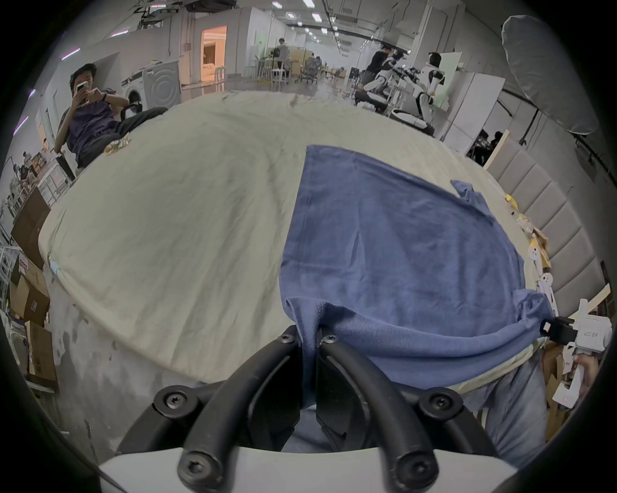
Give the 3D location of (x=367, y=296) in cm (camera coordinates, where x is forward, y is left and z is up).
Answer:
(18.6, -6.3, -5.3)

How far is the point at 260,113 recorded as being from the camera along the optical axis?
0.463m

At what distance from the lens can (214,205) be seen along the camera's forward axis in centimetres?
22.4

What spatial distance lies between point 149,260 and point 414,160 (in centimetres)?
63.5

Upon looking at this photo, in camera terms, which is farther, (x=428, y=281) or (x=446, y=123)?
(x=446, y=123)

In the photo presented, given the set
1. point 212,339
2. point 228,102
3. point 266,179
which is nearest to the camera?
point 212,339

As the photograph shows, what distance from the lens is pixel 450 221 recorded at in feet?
1.003

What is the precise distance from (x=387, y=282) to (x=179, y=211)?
28.8cm

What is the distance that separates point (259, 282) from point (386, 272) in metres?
0.147

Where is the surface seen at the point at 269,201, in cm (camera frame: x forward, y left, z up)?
(24.3, 5.5, 6.4)

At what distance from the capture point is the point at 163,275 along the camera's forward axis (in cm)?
16.0

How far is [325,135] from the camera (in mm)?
407

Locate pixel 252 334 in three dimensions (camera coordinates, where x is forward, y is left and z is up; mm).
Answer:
(150, 51, -80)

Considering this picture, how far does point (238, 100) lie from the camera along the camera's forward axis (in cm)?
56.9

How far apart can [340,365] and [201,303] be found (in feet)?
0.487

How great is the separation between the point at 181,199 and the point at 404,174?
0.431 metres

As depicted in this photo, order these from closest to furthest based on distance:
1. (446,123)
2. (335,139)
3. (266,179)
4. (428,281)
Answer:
(428,281) → (266,179) → (335,139) → (446,123)

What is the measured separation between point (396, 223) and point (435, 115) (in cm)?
441.8

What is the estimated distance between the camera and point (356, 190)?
0.285 meters

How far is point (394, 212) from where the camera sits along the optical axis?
0.905 feet

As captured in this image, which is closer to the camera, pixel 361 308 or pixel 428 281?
pixel 361 308

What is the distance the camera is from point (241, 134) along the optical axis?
35.9 centimetres

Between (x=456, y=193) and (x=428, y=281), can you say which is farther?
(x=456, y=193)
